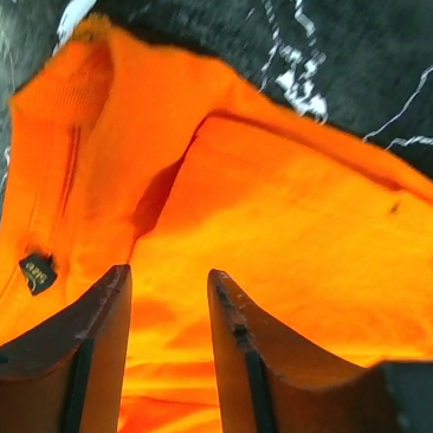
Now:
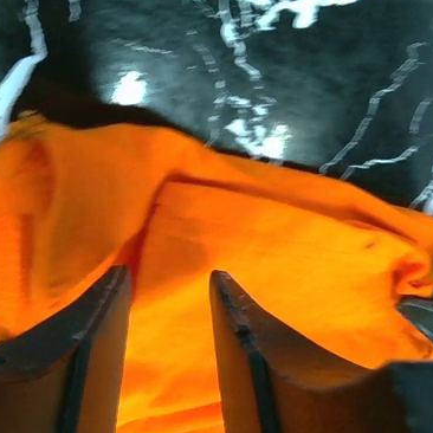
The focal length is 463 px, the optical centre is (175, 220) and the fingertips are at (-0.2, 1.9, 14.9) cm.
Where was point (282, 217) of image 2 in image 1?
[318, 168]
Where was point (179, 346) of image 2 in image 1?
[199, 290]
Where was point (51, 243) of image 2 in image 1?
[94, 160]
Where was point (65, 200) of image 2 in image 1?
[114, 116]
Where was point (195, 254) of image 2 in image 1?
[228, 191]
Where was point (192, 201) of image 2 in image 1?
[231, 137]
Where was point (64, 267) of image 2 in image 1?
[102, 188]
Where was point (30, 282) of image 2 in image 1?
[68, 200]
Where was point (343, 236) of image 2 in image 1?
[379, 200]
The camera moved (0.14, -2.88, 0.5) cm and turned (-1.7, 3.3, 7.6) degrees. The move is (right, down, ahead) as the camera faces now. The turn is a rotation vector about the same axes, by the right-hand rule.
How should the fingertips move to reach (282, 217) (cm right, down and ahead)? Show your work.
In image 1: (318, 168)
Lens distortion: small
Corrected for the turn = (318, 168) rotated by (1.7, -3.3, -7.6) degrees = (281, 138)
Parallax in y = 138 - 217 = -79 px
Pixels from centre = 138 - 220 = -82 px
Depth = (focal length * move down - pixels from centre * move ahead) / parallax = (463 * (-2.88) - (-82) * 0.5) / (-79) = (-1333.44 - (-41)) / (-79) = -1292.44 / (-79) = 16.4 cm
Right of the camera = (x - centre x) * depth / focal length = (282 - 175) * 16.4 / 463 = 3.8 cm
Down from the camera = (y - centre y) * depth / focal length = (217 - 220) * 16.4 / 463 = -0.1 cm
From the fingertips = (right, down, depth) - fingertips = (3.8, -0.1, 16.4) - (-0.2, 1.9, 14.9) = (4.0, -2.0, 1.5) cm
If I closed now, would that point be between the fingertips? no
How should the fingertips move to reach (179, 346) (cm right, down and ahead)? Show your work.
In image 1: (199, 290)
Lens distortion: small
Corrected for the turn = (199, 290) rotated by (1.7, -3.3, -7.6) degrees = (180, 274)
Parallax in y = 274 - 346 = -72 px
Pixels from centre = 274 - 220 = 54 px
Depth = (focal length * move down - pixels from centre * move ahead) / parallax = (463 * (-2.88) - 54 * 0.5) / (-72) = (-1333.44 - 27) / (-72) = -1360.44 / (-72) = 18.9 cm
Right of the camera = (x - centre x) * depth / focal length = (179 - 175) * 18.9 / 463 = 0.2 cm
Down from the camera = (y - centre y) * depth / focal length = (346 - 220) * 18.9 / 463 = 5.1 cm
From the fingertips = (right, down, depth) - fingertips = (0.2, 5.1, 18.9) - (-0.2, 1.9, 14.9) = (0.4, 3.2, 4.0) cm
If I closed now, would that point be between the fingertips? no
